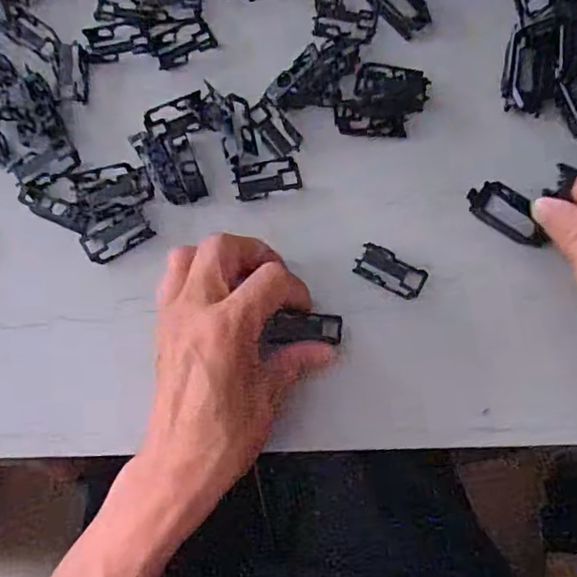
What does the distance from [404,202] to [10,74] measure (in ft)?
0.834

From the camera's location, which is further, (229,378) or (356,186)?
(356,186)

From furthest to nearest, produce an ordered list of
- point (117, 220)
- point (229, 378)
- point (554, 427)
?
point (117, 220) > point (554, 427) > point (229, 378)

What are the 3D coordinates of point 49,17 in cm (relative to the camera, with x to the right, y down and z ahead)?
(-15.3, -17.4, 36.4)

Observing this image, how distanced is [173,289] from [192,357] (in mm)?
39

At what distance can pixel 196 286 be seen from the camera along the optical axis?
0.923 feet

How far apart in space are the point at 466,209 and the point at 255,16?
7.27 inches

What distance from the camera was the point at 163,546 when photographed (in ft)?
0.852

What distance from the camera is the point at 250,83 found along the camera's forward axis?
0.354 metres

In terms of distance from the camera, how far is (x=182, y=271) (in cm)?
28.9

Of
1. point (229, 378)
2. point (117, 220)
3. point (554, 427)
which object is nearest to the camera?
point (229, 378)

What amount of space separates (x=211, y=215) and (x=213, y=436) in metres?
0.136

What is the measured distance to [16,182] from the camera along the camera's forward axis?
0.338m

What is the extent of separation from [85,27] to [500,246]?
0.958 ft

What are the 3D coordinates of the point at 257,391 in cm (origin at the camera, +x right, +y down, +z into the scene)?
(-1.5, 5.1, 28.0)

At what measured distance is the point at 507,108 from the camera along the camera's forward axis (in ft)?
1.151

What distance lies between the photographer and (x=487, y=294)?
331 millimetres

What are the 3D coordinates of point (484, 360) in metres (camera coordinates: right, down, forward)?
(0.113, 0.041, 0.326)

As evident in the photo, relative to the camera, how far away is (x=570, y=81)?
1.115 feet

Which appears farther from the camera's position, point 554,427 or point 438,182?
point 438,182

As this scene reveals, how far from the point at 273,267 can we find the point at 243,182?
80mm

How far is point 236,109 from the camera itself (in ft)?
1.119

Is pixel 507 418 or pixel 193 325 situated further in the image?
pixel 507 418
